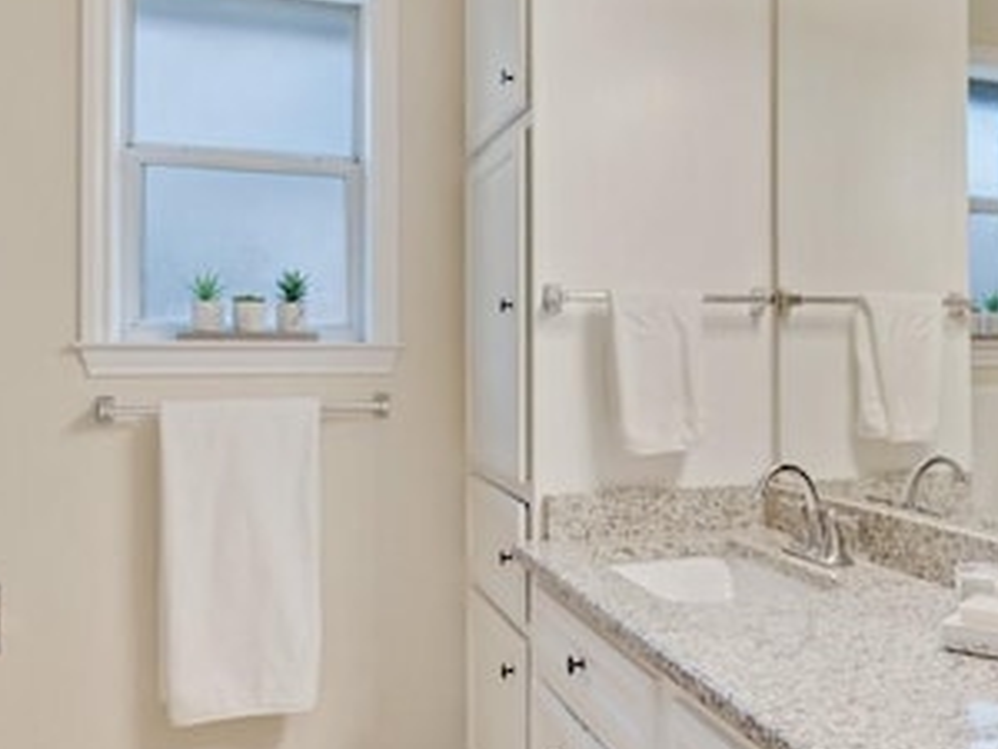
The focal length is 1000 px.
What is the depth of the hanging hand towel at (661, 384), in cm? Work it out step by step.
Endpoints: (656, 291), (654, 458)
True span: about 35.6 cm
Span in pixels = sqrt((656 - 654)^2 + (458 - 291)^2) = 167 px
Distance = focal length * true span / span in pixels = 1000 * 35.6 / 167 = 213.2 cm
